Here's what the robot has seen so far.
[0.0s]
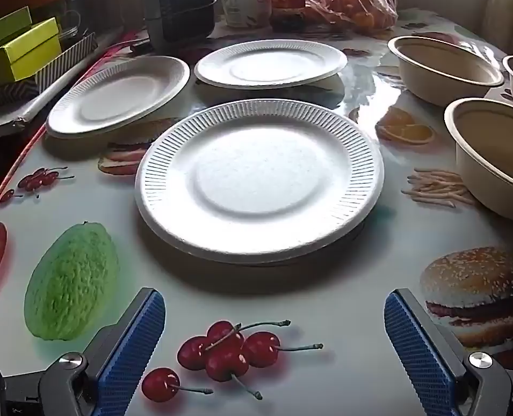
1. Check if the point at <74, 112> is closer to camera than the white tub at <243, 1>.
Yes.
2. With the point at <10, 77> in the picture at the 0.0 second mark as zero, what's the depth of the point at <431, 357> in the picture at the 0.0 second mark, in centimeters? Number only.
-34.3
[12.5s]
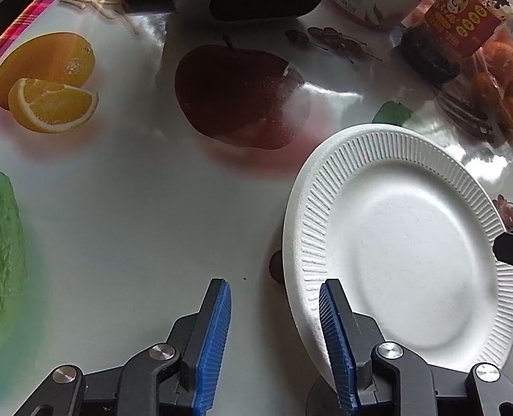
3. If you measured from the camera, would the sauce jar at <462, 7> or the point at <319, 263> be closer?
point at <319, 263>
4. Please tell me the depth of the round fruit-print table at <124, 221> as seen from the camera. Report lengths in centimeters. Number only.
13.7
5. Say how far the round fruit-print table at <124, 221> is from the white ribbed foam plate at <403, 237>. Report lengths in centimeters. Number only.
14.7
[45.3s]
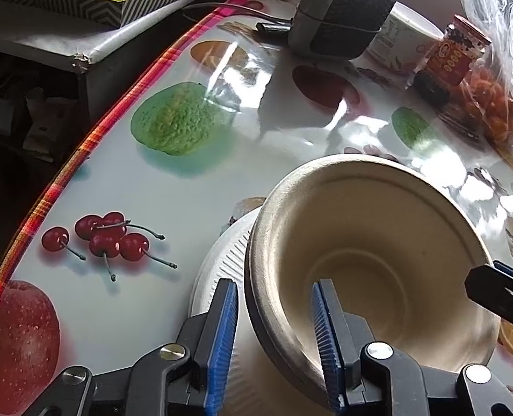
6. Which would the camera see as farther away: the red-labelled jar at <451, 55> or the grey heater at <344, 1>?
red-labelled jar
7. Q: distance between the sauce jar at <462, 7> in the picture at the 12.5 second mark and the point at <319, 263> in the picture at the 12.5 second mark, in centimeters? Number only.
24.1
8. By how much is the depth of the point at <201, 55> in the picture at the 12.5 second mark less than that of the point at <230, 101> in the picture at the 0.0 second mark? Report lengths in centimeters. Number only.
13.7
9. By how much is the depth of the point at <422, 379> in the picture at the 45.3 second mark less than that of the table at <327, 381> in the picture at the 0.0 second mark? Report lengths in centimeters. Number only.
7.0
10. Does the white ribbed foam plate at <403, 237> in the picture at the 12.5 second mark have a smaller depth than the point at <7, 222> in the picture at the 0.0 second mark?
Yes.
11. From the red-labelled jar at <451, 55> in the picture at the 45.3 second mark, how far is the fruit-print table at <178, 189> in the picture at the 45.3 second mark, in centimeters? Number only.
39.8
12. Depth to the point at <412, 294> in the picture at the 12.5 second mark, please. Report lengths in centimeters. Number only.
16.5
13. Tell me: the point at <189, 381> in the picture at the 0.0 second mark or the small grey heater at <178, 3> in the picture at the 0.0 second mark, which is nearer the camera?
point at <189, 381> in the picture at the 0.0 second mark
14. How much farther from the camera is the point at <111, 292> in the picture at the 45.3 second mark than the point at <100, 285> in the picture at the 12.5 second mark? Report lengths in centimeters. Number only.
4.6
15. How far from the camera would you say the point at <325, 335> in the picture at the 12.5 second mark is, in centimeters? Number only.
10.4
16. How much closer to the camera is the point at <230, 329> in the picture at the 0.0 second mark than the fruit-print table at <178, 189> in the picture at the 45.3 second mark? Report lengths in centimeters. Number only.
6.2
